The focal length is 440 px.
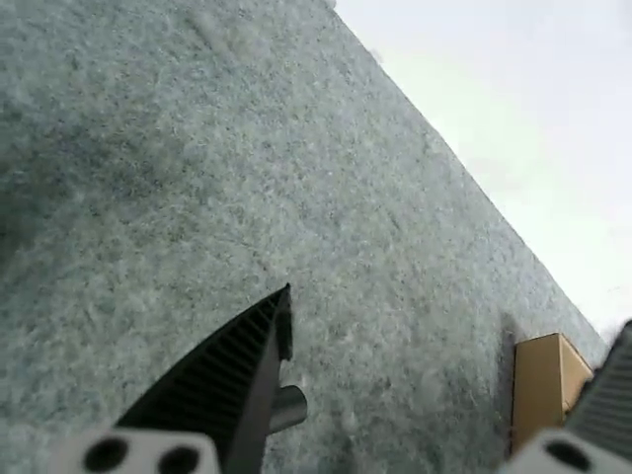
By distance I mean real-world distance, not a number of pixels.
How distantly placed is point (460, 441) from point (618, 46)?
1.118 feet

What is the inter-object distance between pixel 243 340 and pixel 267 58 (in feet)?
0.818

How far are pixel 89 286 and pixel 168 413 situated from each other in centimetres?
10.5

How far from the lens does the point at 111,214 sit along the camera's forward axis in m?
0.188

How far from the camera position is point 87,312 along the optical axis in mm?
167

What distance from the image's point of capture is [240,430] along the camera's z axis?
0.275 ft

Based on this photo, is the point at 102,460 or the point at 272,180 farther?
the point at 272,180

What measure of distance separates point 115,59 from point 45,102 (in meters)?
0.047

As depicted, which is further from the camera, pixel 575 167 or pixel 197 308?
pixel 575 167

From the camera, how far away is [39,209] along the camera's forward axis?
0.555 feet

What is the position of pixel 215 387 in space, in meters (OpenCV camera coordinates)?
(-0.021, 0.031, 0.093)

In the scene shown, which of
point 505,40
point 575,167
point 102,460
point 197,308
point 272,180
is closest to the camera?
point 102,460

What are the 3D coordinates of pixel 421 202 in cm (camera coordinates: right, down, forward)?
(9.2, -3.0, 38.6)

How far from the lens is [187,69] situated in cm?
25.2

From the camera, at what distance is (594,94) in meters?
0.401

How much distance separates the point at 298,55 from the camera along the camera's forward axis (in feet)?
1.113

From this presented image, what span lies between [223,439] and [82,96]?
179 mm

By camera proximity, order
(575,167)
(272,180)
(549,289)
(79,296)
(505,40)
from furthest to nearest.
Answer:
1. (549,289)
2. (575,167)
3. (505,40)
4. (272,180)
5. (79,296)

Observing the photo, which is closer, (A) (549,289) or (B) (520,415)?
(B) (520,415)

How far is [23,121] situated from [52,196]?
0.033 m

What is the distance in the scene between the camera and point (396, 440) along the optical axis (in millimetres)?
253

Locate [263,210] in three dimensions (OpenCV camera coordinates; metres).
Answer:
(-0.029, -0.015, 0.250)

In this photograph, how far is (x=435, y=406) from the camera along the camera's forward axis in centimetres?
29.1
